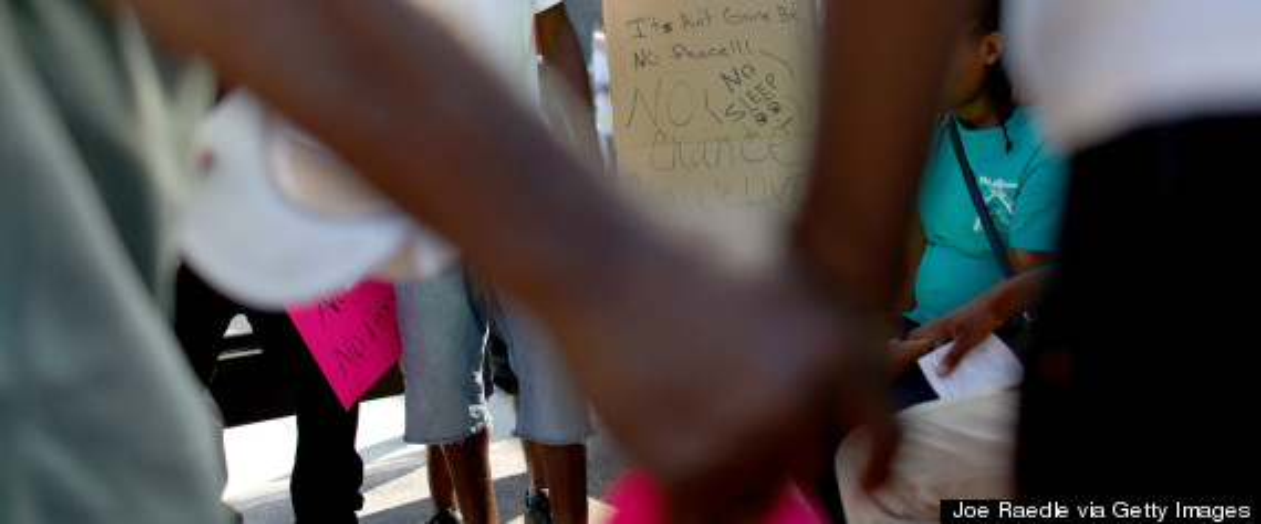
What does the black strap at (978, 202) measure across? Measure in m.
0.022 m.
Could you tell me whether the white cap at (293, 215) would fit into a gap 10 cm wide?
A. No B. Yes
A.
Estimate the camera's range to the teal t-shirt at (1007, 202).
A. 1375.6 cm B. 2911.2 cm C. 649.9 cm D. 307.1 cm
D.
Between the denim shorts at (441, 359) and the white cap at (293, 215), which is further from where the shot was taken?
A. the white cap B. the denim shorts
B.
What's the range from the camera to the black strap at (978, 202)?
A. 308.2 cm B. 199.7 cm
A.
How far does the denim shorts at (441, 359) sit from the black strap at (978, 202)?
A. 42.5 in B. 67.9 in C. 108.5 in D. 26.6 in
A.
